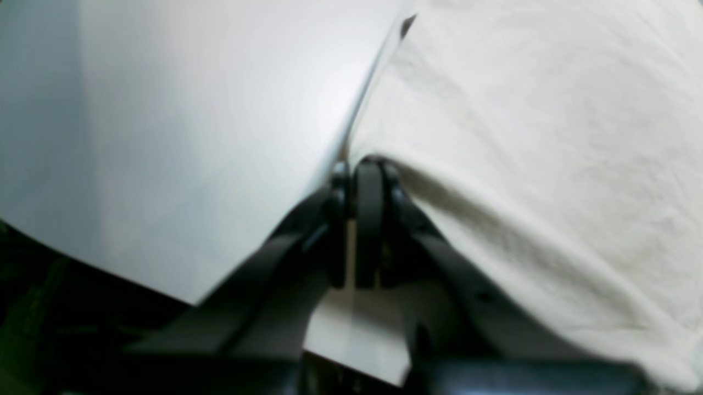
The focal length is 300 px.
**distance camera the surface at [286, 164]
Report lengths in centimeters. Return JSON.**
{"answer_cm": 19.8}

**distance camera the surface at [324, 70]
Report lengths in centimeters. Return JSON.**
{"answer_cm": 21.7}

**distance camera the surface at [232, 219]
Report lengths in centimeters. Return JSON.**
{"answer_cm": 18.5}

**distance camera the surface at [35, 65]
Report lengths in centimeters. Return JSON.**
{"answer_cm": 17.2}

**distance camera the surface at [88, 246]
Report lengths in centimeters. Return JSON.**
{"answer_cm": 16.5}

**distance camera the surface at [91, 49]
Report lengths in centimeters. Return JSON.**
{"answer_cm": 18.1}

